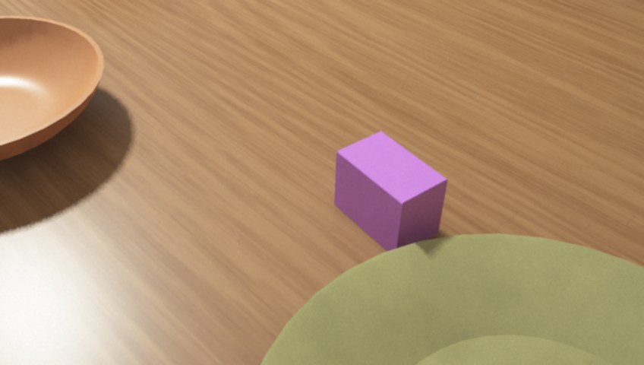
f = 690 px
Q1. I'd like the distance from the camera to the surface at (339, 252).
A1. 13.2 inches.

Q2. Estimate how far from the lens the block at (389, 192) is.
A2. 12.4 inches.

Q3. Could you figure out which of the surface at (475, 277) and the surface at (462, 195) is farther away?
A3. The surface at (462, 195).

Q4. Where along the depth axis is the surface at (107, 178), counting from the camera?
A4. 14.7 inches.

Q5. What distance separates the surface at (248, 236) from the camera?
A5. 13.4 inches.

Q6. Is the surface at (52, 84) more remote from the camera than the surface at (528, 312)? Answer yes or no.
A6. Yes.

Q7. Roughly how far is the surface at (475, 277) from the block at (389, 192) in the actual scene?
A7. 2.1 inches.

